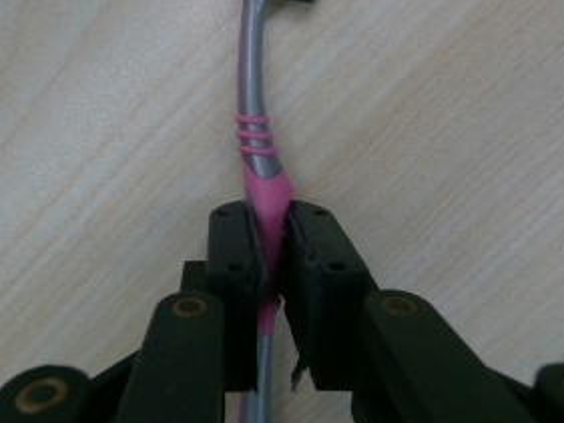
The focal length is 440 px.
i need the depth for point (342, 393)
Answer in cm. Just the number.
12.1
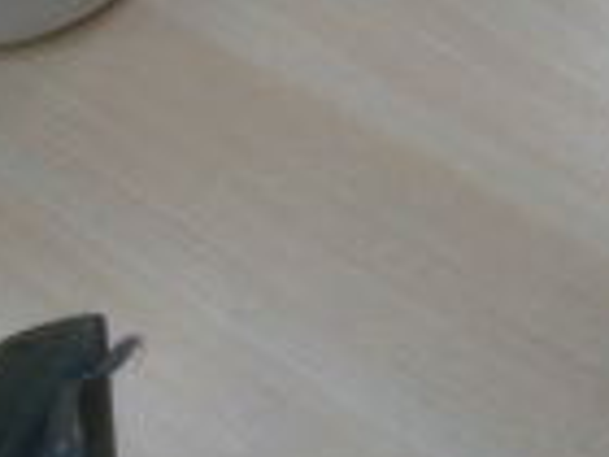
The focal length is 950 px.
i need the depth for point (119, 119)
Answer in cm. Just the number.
18.5
